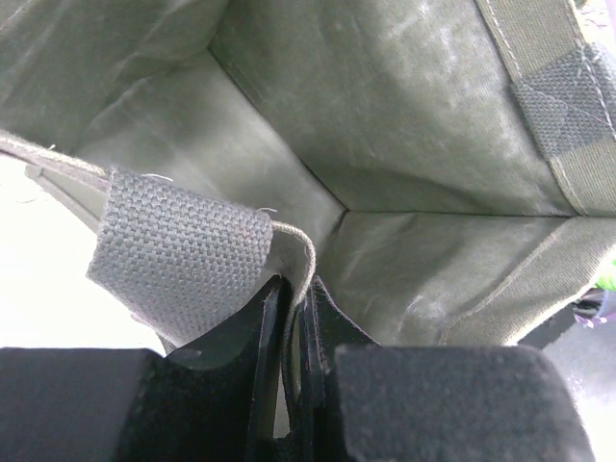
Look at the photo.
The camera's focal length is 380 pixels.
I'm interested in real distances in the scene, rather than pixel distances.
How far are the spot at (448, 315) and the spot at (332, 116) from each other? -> Roughly 18.2 cm
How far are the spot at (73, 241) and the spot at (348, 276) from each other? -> Roughly 24.6 cm
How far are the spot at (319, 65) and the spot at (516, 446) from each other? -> Roughly 27.2 cm
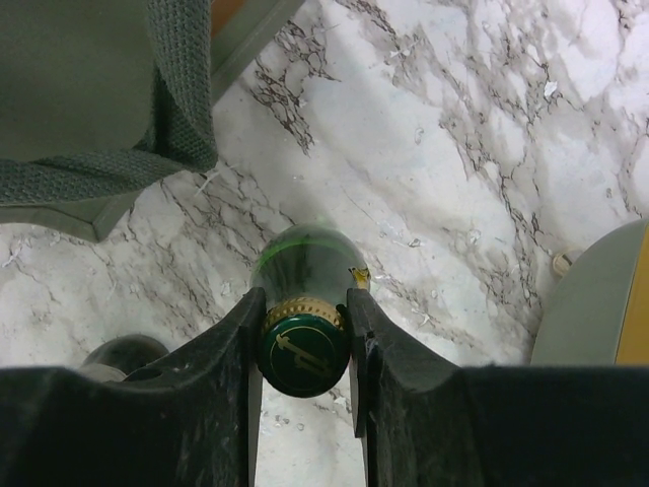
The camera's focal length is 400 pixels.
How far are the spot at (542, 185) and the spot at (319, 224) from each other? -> Roughly 17.0 cm
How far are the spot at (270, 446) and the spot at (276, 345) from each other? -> Roughly 23.7 cm
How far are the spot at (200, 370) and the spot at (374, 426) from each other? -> Roughly 4.0 cm
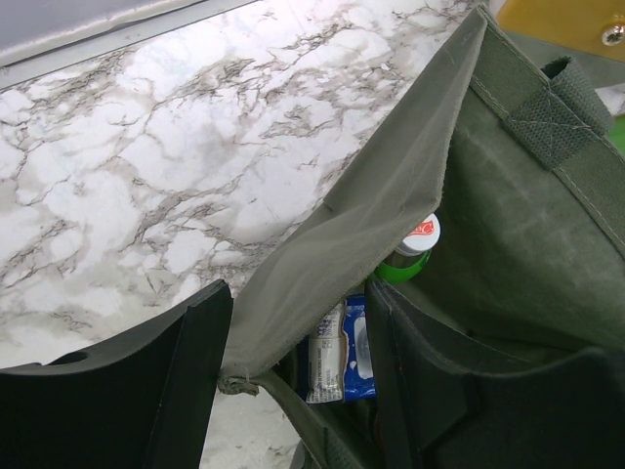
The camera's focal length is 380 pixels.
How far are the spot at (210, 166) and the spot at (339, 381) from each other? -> Roughly 31.9 cm
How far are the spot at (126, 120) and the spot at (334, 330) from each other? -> Roughly 37.2 cm
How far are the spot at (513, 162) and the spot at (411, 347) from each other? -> Roughly 18.0 cm
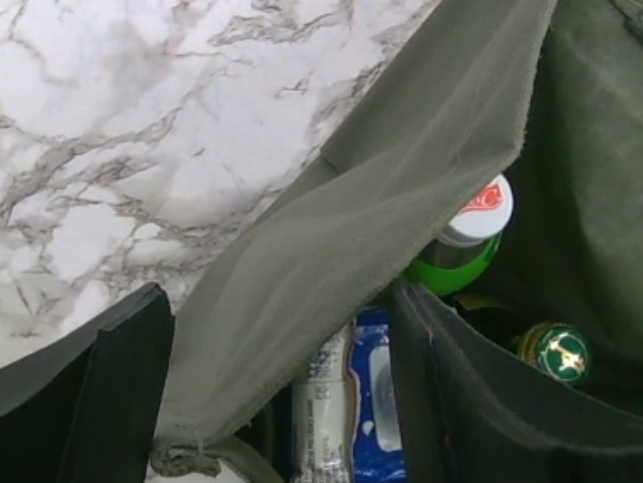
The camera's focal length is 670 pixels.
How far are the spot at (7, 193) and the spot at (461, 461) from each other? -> Roughly 40.6 cm
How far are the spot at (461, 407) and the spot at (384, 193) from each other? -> Roughly 9.9 cm
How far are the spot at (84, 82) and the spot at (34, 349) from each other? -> Roughly 17.6 cm
